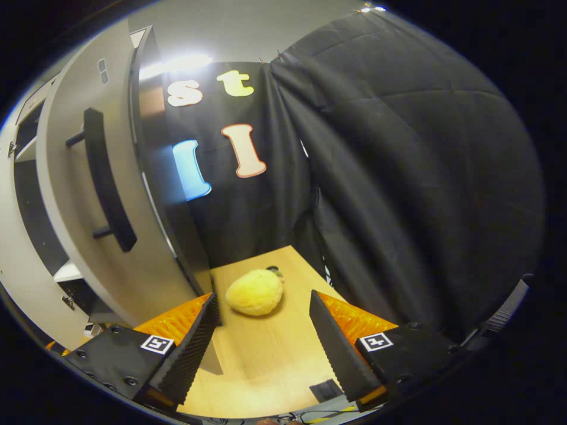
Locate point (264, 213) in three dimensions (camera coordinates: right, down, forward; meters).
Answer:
(-0.093, 0.008, 0.917)

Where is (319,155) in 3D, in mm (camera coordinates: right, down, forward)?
(174, -305, 847)

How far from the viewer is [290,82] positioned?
2.694 feet

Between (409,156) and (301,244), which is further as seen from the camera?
(301,244)

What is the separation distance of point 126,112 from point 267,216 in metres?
0.79

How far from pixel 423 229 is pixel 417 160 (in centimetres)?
25.9

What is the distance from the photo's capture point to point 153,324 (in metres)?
0.07

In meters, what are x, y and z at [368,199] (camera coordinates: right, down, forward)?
(0.338, -0.060, 0.689)

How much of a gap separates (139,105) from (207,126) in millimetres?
588

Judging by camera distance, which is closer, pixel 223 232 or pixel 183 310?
pixel 183 310

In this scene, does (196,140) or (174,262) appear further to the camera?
(196,140)

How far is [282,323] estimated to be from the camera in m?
0.47

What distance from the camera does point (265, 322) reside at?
18.81 inches

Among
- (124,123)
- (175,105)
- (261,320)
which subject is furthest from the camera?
(175,105)

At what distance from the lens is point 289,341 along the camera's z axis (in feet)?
1.31

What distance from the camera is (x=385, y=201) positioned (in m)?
0.64

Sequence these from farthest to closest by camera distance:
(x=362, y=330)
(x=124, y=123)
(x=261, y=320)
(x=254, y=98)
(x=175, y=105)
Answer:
(x=254, y=98) > (x=175, y=105) > (x=261, y=320) > (x=124, y=123) > (x=362, y=330)

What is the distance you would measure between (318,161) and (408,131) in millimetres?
472

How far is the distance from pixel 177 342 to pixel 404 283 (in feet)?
2.50

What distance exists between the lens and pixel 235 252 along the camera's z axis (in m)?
0.86

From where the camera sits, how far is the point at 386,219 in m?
0.64

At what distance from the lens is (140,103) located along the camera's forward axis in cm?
21.9

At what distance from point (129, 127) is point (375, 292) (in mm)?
1007
